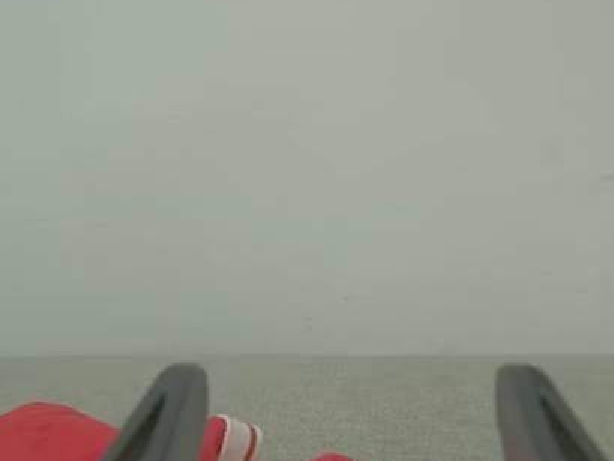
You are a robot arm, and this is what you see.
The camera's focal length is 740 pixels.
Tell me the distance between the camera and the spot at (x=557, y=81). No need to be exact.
591 millimetres
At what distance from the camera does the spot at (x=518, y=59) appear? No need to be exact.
592 millimetres
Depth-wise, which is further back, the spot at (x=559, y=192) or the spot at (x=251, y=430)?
the spot at (x=559, y=192)
